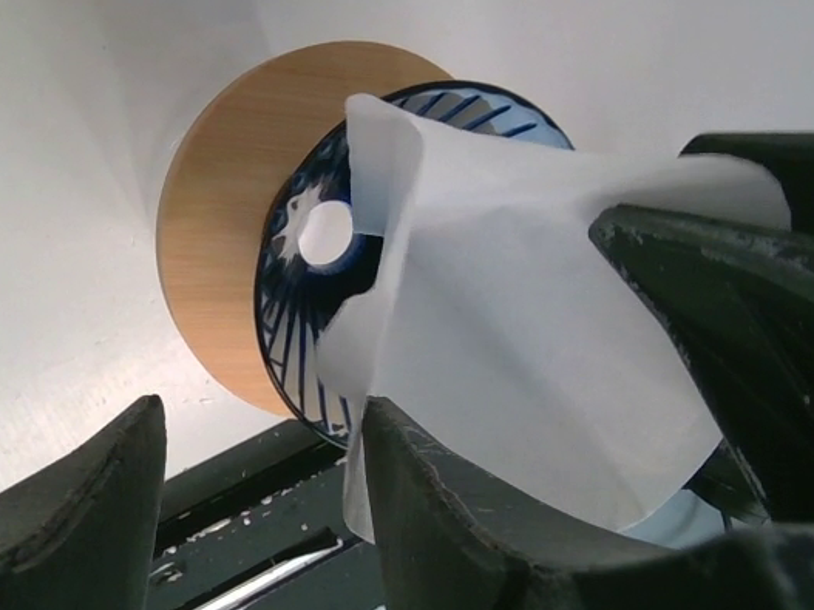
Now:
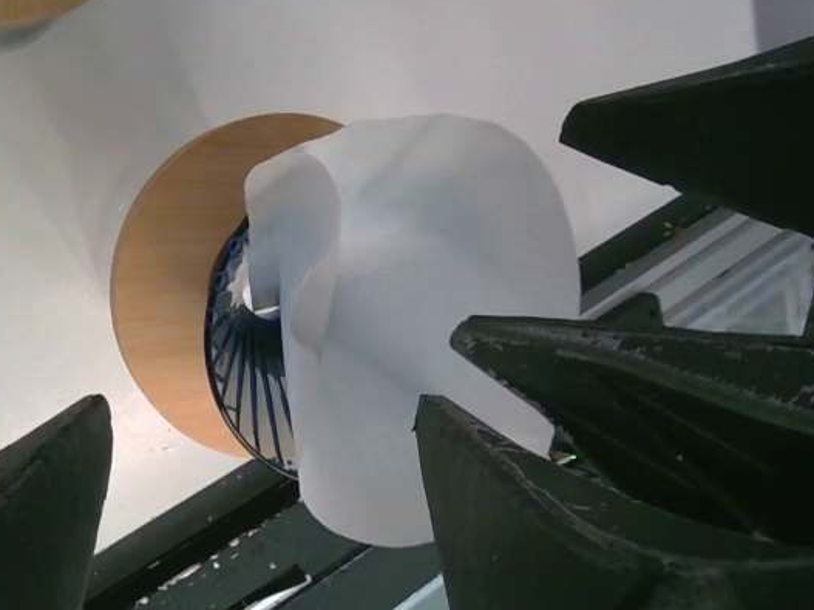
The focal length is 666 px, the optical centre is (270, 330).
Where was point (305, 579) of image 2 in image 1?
[336, 543]
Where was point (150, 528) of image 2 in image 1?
[182, 479]
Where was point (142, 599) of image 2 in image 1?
[170, 549]
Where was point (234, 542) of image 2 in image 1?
[266, 500]
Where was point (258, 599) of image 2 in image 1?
[287, 559]
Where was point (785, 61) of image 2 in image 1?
moved
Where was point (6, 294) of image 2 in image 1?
[50, 227]
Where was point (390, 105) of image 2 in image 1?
[468, 49]
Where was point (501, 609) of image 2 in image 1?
on the gripper
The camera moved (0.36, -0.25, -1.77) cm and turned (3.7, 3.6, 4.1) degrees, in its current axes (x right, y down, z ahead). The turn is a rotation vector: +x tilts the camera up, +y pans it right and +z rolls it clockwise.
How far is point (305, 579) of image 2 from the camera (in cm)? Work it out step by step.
Same point in image 1: (336, 543)
Lens distortion: small
Without the rotation = (336, 543) rotated by (-3.7, -3.6, -4.1) degrees = (312, 586)
Disparity in x = 312 − 305 = 7 px, too small to triangulate
Depth by eye ≈ 43.4 cm
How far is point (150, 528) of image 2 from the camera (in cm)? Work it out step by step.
Same point in image 1: (182, 479)
Lens distortion: small
Without the rotation = (182, 479) rotated by (-3.7, -3.6, -4.1) degrees = (150, 534)
Disparity in y = 534 − 528 = 6 px, too small to triangulate
Depth by eye ≈ 38.8 cm
